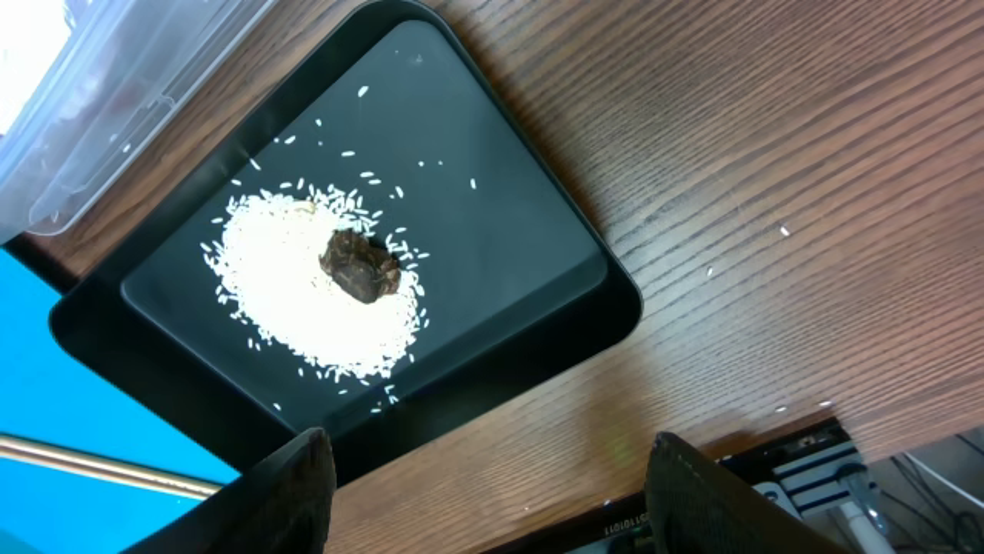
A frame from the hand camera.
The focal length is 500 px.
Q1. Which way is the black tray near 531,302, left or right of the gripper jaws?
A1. right

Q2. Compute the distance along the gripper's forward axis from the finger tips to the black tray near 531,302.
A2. 18.4 centimetres

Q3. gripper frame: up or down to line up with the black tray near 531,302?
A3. down

